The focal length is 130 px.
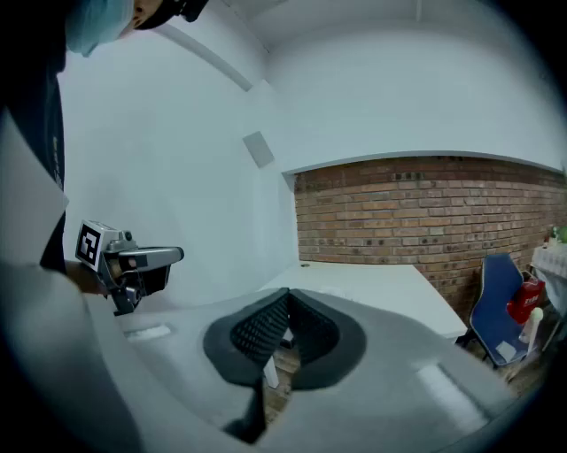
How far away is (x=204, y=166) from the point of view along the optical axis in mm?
577

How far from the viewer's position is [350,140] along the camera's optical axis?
681mm

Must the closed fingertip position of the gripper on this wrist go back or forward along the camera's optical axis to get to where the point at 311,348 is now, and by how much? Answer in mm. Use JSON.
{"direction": "back", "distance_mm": 41}

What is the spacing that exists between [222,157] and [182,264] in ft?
1.934

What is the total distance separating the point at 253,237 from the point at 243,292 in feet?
1.130

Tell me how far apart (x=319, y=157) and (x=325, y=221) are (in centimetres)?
44.2

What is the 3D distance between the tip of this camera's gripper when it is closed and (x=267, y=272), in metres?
0.860

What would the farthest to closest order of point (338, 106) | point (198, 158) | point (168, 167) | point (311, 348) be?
point (338, 106) → point (198, 158) → point (168, 167) → point (311, 348)

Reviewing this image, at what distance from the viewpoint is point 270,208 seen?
89.3 cm

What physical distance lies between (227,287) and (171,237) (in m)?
0.379

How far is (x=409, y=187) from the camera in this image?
663 millimetres

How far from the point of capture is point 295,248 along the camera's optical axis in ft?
3.331

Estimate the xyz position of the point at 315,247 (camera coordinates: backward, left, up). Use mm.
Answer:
(-985, -220, -175)

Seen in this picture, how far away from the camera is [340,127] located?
2.281 feet

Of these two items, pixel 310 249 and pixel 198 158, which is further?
pixel 310 249

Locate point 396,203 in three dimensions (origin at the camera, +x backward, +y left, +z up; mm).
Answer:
(-714, -705, 130)

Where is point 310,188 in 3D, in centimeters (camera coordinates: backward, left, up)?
(-97.7, -18.0, 27.1)

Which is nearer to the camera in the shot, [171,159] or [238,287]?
[171,159]

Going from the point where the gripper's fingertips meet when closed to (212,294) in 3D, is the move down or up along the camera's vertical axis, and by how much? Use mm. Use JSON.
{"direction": "down", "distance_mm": 294}

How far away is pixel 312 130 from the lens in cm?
77.9

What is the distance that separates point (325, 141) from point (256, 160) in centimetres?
48.5

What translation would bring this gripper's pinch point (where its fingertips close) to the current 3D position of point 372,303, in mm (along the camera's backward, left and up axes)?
(-326, -348, -265)

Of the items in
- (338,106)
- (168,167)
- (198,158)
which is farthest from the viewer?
(338,106)

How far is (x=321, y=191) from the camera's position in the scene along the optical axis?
37.11 inches

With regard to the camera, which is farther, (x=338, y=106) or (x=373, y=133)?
(x=338, y=106)

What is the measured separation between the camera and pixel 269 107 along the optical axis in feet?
2.876

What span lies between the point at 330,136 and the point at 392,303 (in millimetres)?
934
